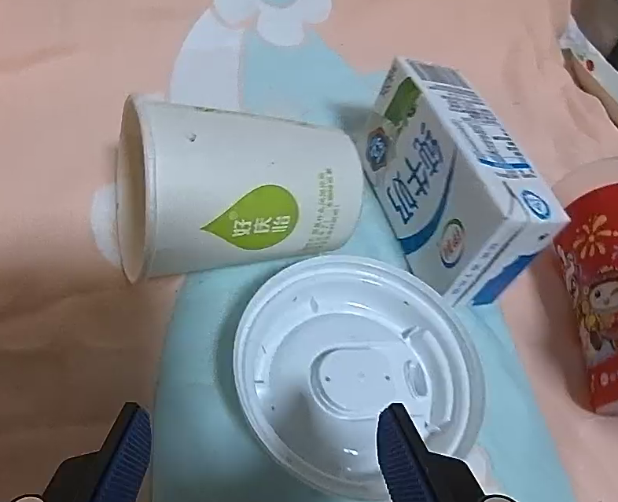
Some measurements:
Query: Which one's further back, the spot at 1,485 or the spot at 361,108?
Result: spot at 361,108
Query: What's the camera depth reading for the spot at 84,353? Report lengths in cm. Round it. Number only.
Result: 15
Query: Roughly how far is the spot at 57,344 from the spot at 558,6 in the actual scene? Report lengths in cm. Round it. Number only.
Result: 58
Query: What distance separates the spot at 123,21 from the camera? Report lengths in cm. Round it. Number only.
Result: 26
